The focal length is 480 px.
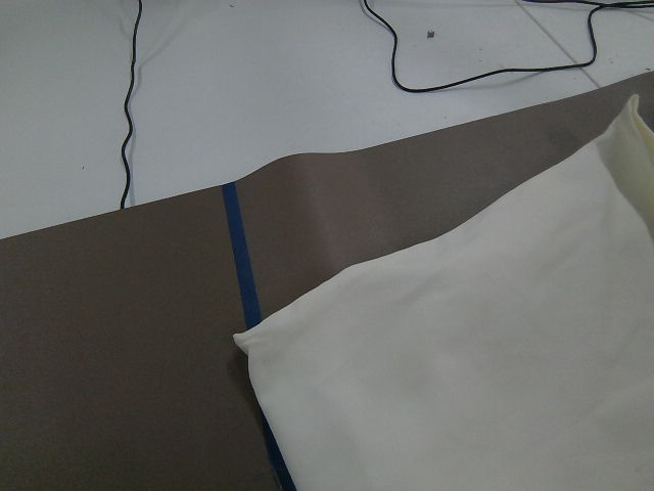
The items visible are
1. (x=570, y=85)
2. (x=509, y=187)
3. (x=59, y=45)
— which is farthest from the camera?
(x=59, y=45)

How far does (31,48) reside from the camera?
0.668 m

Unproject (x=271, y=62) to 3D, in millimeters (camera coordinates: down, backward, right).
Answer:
(-235, -604, -71)

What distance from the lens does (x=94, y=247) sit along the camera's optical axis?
32.5 cm

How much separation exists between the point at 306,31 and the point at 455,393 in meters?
0.544

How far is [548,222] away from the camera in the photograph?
0.303 metres

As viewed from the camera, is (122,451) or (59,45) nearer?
(122,451)

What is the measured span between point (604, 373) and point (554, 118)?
0.199m

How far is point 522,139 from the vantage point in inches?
13.69

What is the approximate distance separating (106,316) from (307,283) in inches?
4.93

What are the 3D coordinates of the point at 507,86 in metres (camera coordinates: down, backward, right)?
(-0.185, -0.545, 0.206)

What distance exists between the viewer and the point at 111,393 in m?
0.266

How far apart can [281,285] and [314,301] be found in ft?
0.088

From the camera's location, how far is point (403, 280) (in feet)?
0.952

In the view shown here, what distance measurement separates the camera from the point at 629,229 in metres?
0.297

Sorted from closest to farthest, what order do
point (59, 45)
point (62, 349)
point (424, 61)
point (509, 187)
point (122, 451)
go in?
point (122, 451)
point (62, 349)
point (509, 187)
point (424, 61)
point (59, 45)

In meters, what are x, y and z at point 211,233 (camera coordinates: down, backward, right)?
(-0.010, -0.323, -0.079)

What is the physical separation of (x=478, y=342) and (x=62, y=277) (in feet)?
0.868

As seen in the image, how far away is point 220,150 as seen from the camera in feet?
1.713

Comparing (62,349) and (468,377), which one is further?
(62,349)

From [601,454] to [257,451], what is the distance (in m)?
0.168

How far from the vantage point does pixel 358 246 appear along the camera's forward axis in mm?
307

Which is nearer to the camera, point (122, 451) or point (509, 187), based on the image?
point (122, 451)
